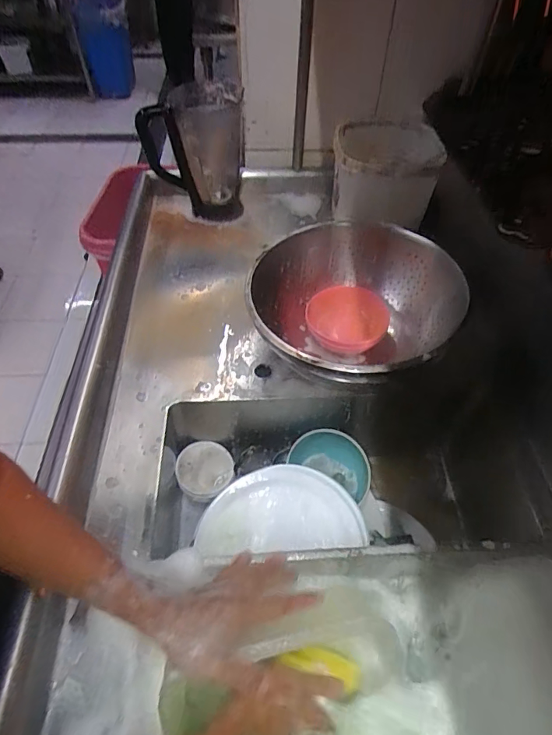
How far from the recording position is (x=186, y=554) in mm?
568

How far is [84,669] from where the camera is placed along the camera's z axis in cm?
48.8

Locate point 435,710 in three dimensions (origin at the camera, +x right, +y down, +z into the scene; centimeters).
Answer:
(18.0, 38.7, 50.9)

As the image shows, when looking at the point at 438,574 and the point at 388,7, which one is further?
the point at 388,7

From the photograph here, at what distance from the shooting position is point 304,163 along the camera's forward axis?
1.072 meters

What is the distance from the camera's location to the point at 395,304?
0.791 metres

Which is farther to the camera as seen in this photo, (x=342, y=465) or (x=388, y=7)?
(x=388, y=7)

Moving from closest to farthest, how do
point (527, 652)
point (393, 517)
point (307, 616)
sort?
point (307, 616) < point (527, 652) < point (393, 517)

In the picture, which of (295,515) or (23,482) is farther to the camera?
(295,515)

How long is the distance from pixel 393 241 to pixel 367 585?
539mm

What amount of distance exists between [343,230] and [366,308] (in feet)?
0.463

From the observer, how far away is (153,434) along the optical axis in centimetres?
67.5

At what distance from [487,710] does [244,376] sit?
0.526 meters

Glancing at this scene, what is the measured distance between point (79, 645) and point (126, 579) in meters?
0.144

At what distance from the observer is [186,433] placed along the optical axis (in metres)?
0.796

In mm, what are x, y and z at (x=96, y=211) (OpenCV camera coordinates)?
(-581, -507, 1460)

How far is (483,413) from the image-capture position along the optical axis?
709 mm

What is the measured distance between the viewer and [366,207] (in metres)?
0.944

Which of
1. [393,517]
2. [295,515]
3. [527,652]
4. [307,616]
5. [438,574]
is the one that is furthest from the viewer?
[393,517]

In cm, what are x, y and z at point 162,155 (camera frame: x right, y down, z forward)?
(-23.0, -42.9, 90.6)

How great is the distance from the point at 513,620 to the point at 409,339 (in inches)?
16.27

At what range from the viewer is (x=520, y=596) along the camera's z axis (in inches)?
21.91

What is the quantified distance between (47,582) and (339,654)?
0.327 m
